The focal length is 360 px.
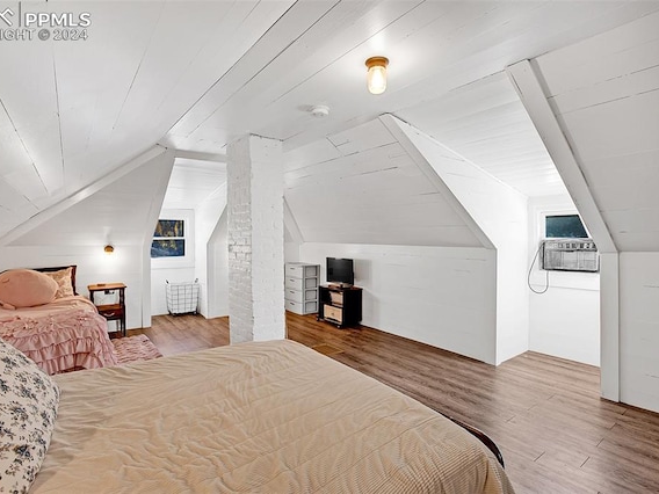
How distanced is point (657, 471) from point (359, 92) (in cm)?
285

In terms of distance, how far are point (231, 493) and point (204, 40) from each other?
1.38 metres

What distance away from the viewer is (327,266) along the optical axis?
5772 mm

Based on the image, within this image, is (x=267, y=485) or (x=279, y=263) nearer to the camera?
(x=267, y=485)

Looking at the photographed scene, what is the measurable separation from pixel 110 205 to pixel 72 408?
137 inches

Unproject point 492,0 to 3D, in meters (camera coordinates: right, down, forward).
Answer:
(0.62, -0.95, 1.40)

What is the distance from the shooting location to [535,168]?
343cm

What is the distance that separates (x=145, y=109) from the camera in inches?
63.6

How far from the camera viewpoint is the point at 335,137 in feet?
11.4

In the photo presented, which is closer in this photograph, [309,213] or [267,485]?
[267,485]

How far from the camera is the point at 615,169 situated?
7.75 ft

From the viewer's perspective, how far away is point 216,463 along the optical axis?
3.43ft

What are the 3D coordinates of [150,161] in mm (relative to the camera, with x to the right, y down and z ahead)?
(-1853, -881, 3637)

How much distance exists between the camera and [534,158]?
3.21 metres

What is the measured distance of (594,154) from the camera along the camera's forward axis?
2.32 m

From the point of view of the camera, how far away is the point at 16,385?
1135 mm

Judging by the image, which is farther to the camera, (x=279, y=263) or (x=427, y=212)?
(x=427, y=212)

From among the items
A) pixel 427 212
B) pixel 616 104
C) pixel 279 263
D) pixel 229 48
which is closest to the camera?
pixel 229 48

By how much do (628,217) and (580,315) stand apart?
170 cm

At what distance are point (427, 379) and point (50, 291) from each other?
3979 mm

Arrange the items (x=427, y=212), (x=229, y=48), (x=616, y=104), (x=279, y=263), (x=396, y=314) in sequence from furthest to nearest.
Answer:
1. (x=396, y=314)
2. (x=427, y=212)
3. (x=279, y=263)
4. (x=616, y=104)
5. (x=229, y=48)

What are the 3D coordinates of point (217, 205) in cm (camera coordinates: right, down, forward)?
(-170, -62, 537)

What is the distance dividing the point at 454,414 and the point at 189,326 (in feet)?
12.9
